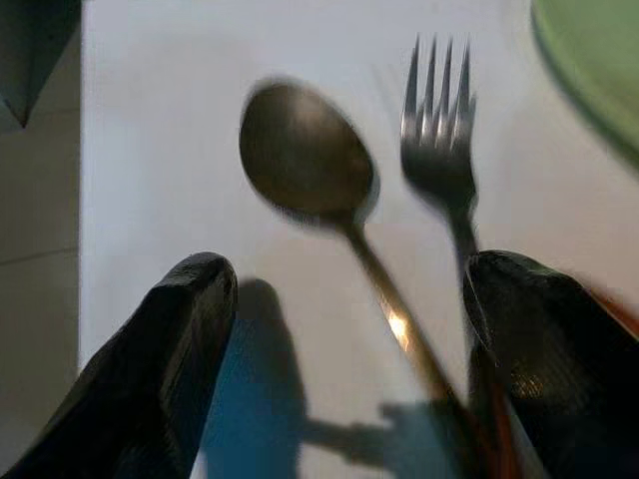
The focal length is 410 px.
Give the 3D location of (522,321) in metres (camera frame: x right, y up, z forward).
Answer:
(0.039, -0.016, 0.077)

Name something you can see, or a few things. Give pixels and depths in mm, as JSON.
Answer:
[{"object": "spoon", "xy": [309, 165], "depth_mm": 127}]

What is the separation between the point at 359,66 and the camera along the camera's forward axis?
6.14 inches

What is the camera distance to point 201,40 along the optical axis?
6.39 inches

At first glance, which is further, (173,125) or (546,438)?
(173,125)

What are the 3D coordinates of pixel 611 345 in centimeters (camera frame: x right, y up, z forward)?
(4.6, -1.7, 6.3)

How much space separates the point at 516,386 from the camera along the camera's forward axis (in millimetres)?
80

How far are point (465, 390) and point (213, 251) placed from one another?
0.248 ft

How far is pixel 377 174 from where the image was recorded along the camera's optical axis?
0.127 metres

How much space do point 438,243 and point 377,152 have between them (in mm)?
37

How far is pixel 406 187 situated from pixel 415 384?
0.057 m

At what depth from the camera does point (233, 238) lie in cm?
11.8

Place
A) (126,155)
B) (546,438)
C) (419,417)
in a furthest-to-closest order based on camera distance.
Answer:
(126,155)
(419,417)
(546,438)

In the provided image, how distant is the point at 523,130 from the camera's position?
0.139 metres

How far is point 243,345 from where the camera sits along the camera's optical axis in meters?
0.105

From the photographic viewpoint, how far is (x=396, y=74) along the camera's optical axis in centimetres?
15.3

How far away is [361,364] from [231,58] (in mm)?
123

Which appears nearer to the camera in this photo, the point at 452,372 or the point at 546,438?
the point at 546,438
